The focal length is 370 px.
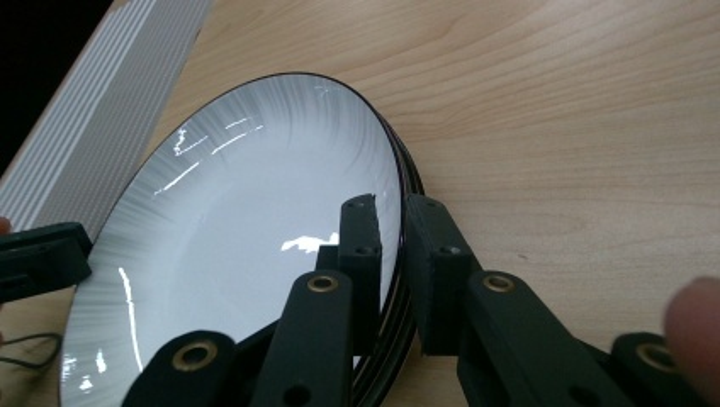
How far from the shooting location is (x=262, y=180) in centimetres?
19.2

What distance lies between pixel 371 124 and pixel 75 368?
6.82 inches

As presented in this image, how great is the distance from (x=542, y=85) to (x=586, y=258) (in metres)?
0.083

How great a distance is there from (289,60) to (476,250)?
20.7 cm

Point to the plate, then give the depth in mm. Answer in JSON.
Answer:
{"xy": [225, 214], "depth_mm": 199}

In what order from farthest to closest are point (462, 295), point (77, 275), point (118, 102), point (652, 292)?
1. point (118, 102)
2. point (77, 275)
3. point (652, 292)
4. point (462, 295)

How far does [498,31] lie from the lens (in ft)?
0.633

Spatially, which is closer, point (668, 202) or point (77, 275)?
point (668, 202)

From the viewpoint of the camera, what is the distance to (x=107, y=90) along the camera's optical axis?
43.9 cm

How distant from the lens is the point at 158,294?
7.66 inches

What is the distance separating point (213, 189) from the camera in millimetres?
206

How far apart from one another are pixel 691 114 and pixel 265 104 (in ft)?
0.585

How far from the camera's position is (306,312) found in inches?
2.39

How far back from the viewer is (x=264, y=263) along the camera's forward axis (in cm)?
17.7

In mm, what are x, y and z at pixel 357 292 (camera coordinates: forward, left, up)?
(75, 0, -18)

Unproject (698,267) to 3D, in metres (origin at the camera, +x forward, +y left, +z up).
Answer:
(0.114, -0.105, -0.020)

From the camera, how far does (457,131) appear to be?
178 mm

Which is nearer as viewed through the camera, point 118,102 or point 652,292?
point 652,292
